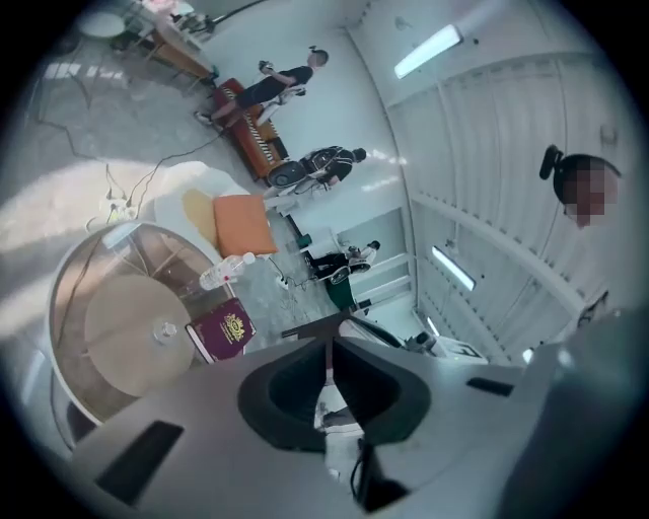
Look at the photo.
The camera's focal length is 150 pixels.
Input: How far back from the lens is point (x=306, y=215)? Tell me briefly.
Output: In this image, the depth of point (x=306, y=215) is roughly 324.5 centimeters.
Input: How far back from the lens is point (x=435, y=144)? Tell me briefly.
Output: In this image, the depth of point (x=435, y=144) is roughly 179.8 centimeters.
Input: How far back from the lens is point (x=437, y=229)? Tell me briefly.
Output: In this image, the depth of point (x=437, y=229) is roughly 275.7 centimeters.
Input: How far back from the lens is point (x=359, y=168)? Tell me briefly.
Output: In this image, the depth of point (x=359, y=168) is roughly 280.8 centimeters.
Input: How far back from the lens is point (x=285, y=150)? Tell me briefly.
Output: In this image, the depth of point (x=285, y=150) is roughly 245.4 centimeters.
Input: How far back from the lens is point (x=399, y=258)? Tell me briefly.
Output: In this image, the depth of point (x=399, y=258) is roughly 428.5 centimeters.
